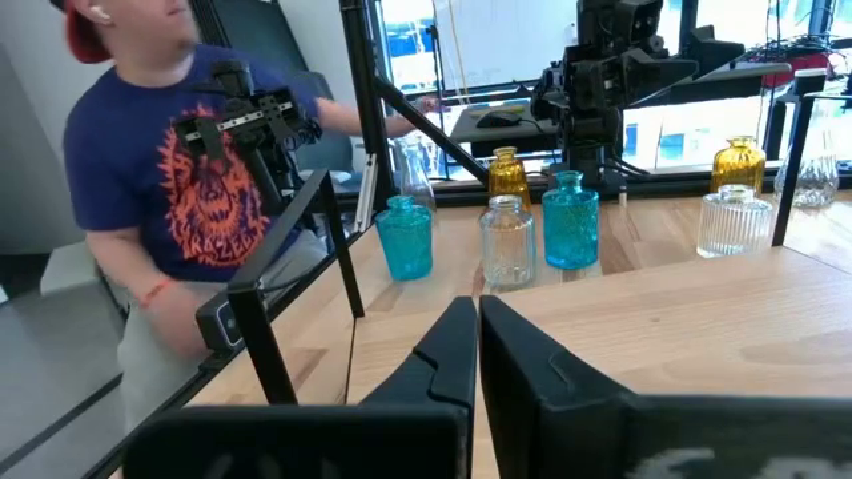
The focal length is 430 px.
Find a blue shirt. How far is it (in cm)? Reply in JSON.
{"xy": [137, 184], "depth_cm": 68.5}
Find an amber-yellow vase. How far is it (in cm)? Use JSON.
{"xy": [740, 160], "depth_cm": 58.7}
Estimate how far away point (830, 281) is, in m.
0.338
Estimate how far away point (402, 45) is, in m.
3.301
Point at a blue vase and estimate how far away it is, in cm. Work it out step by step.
Position in the image: (569, 201)
Edge pixels: (571, 172), (571, 269)
Span in pixels = 269 − 172 = 97 px
Actual span ≈ 11.4 cm
Depth = focal length × actual span ÷ span in pixels = 430 × 11.4 ÷ 97 = 50.5 cm
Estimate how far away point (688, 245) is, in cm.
52.0
